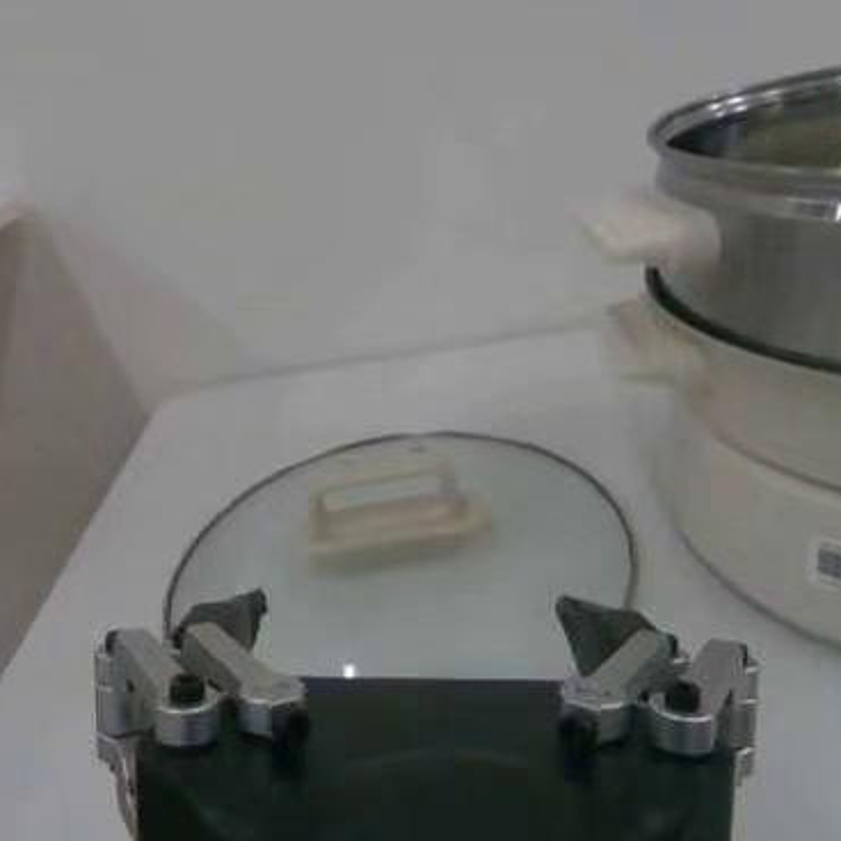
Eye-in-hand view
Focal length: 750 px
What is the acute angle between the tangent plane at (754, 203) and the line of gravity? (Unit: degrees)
3°

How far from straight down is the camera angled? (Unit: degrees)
62°

